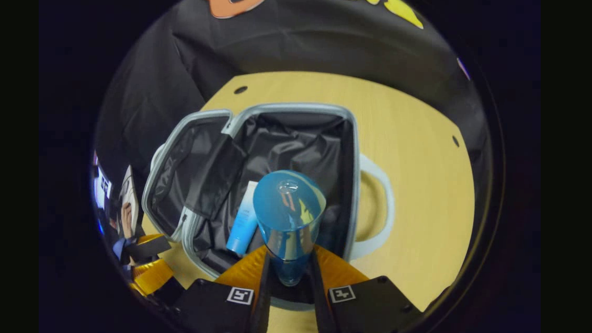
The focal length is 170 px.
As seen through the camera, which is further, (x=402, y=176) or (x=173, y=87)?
(x=173, y=87)

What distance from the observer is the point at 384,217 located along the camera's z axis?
24.0 centimetres

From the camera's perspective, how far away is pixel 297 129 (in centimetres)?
31.8

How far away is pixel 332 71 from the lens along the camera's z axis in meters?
0.471

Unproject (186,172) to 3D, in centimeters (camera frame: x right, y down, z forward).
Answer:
(-24.0, 1.3, 30.3)

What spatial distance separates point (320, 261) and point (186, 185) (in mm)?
313

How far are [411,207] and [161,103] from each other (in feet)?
2.731

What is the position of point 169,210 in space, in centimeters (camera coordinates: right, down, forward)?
(-27.0, 10.6, 26.3)

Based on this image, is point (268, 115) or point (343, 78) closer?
point (268, 115)

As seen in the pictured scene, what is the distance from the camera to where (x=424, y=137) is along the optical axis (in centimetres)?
30.8

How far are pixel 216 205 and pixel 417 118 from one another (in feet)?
1.720

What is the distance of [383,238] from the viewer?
0.221 metres

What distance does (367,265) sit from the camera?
0.202 meters

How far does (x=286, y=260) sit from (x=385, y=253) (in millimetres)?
215

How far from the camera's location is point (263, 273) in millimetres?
85

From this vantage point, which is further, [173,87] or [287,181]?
[173,87]

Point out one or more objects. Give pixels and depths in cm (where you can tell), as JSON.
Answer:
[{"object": "bottle", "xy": [289, 215], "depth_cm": 7.2}, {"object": "suitcase", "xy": [352, 152]}, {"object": "tube", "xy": [243, 226], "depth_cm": 22.7}]

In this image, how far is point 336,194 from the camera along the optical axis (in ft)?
0.817
